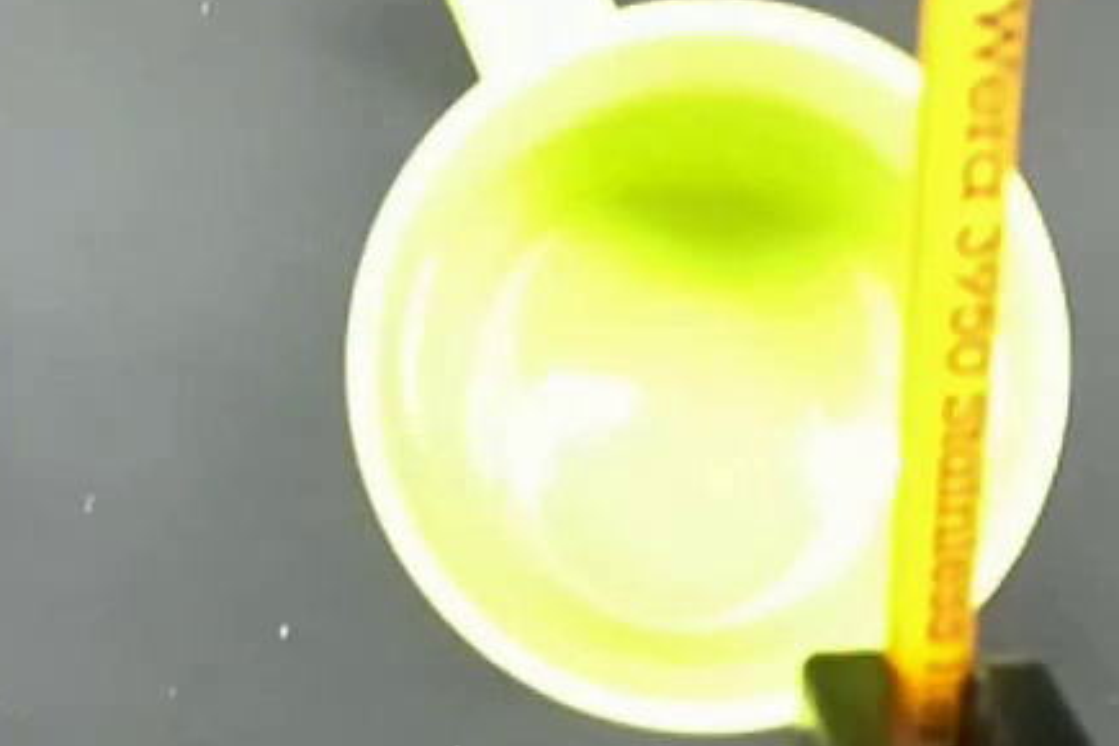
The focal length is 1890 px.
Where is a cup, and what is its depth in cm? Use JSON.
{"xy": [628, 286], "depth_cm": 30.8}
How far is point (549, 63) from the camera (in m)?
0.223
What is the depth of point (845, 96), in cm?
22.9
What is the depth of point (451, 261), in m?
0.238
